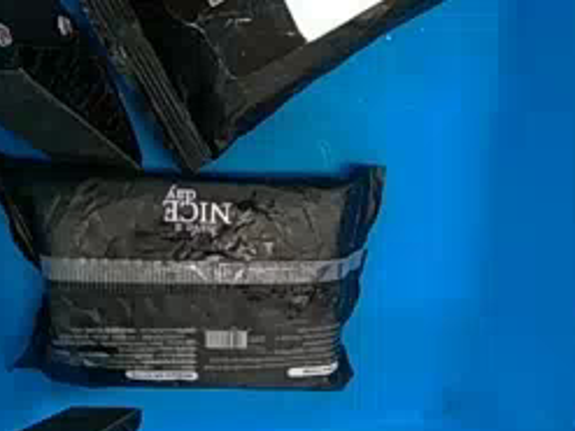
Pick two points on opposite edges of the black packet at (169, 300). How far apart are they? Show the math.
Actual size: about 7.4 cm
Edge pixels: (166, 386), (175, 179)
Size in pixels = sqrt((175 - 166)^2 + (386 - 179)^2) = 207 px
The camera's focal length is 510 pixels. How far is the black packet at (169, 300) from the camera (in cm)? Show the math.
Depth = focal length * actual size / size in pixels = 510 * 7.4 / 207 = 18.2 cm
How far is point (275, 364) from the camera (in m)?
0.187
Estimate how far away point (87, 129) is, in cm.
14.5
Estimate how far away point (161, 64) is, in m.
0.154
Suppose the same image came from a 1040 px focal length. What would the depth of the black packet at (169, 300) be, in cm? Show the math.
Depth = focal length * actual size / size in pixels = 1040 * 7.4 / 207 = 37.2 cm
